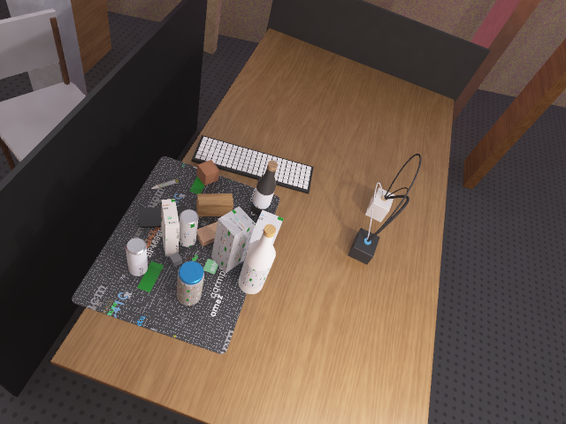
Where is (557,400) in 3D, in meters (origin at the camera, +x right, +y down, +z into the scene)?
(1.461, 1.005, 2.283)

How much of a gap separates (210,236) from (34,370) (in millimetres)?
1125

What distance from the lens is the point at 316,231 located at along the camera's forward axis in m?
1.468

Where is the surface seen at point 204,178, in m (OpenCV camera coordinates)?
(-0.264, -0.112, 1.449)

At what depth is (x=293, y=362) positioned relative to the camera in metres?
1.191

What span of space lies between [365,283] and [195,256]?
552 mm

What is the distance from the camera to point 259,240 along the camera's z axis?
43.72 inches

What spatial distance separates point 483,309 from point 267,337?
5.887ft

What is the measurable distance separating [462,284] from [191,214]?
1958mm

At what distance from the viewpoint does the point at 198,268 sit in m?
1.128

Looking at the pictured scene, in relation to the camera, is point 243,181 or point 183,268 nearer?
point 183,268

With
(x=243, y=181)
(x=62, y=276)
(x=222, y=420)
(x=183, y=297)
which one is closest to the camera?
(x=222, y=420)

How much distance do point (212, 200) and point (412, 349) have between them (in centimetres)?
76.7

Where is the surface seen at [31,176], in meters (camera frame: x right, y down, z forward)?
(-0.751, -0.107, 1.281)

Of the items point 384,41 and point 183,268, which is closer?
point 183,268

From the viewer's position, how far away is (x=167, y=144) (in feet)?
7.806

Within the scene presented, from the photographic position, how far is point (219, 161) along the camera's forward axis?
1533mm

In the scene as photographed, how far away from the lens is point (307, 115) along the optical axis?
1809 mm

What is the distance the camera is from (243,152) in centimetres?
158.3

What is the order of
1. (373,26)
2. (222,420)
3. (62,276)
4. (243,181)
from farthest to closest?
(373,26)
(62,276)
(243,181)
(222,420)

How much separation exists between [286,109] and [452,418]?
1.685 metres

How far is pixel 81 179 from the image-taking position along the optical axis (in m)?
1.587

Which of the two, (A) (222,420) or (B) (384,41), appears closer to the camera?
(A) (222,420)
